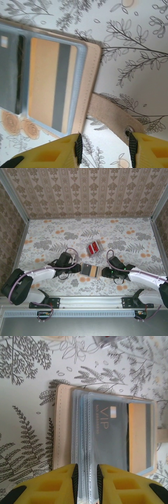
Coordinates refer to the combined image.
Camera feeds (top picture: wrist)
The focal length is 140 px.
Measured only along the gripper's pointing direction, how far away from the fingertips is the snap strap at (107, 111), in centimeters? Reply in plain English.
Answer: In the pointing direction, the distance still to close between the jaws and the snap strap at (107, 111) is 3.2 cm.
